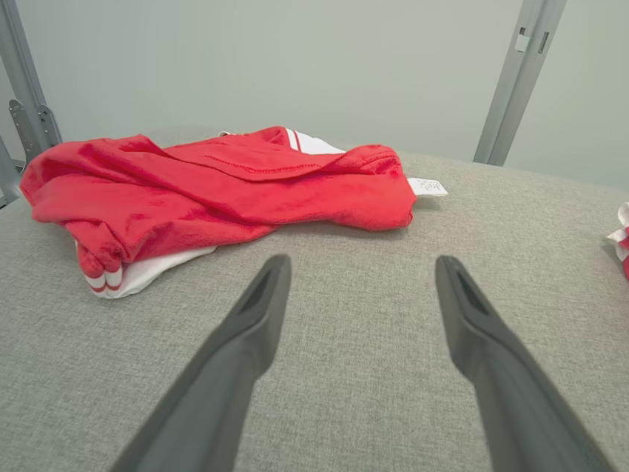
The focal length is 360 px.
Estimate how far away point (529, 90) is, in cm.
68.5
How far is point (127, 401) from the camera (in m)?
0.17
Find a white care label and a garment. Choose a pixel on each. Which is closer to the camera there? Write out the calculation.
White care label: at (425, 187), depth ≈ 31.6 cm
Garment: at (153, 204), depth ≈ 24.0 cm
Comparison: 24.0 < 31.6
Closer to the camera: garment
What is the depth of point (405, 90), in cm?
70.5
